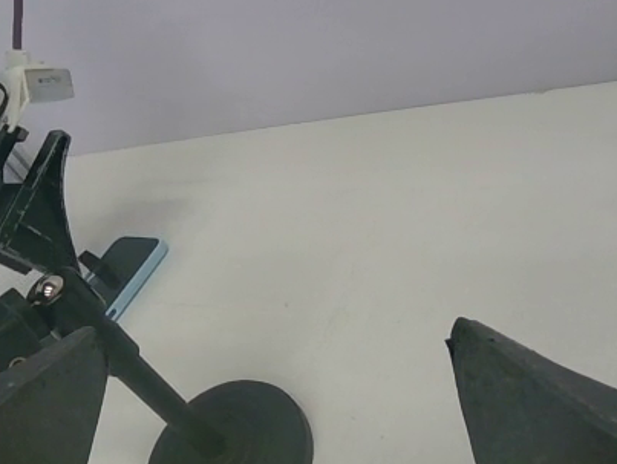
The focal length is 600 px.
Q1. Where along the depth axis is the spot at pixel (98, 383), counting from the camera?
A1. roughly 138 millimetres

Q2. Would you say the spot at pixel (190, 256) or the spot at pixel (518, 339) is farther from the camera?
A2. the spot at pixel (190, 256)

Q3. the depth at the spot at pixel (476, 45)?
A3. roughly 527 millimetres

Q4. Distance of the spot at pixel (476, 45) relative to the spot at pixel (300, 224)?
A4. roughly 216 millimetres

